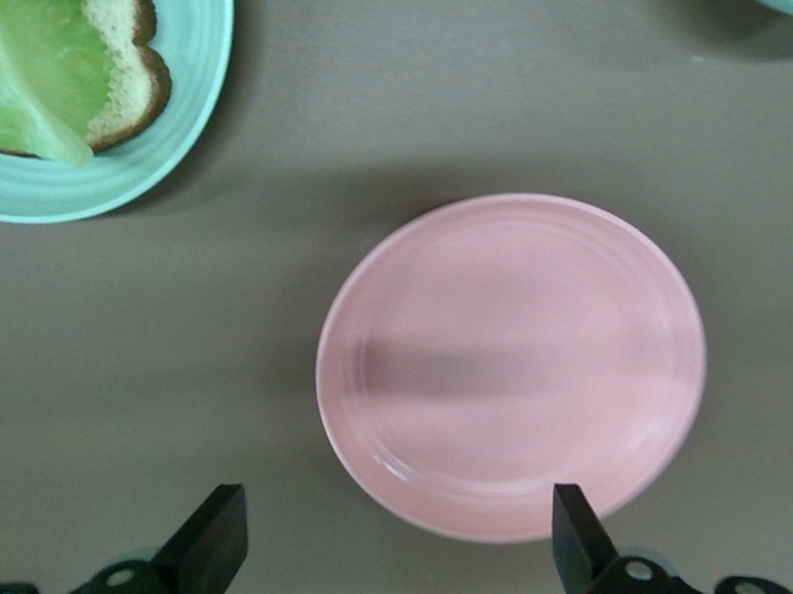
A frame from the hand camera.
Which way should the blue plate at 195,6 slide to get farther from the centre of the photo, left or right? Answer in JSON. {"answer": "left"}
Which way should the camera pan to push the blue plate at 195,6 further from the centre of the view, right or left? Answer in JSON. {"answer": "right"}
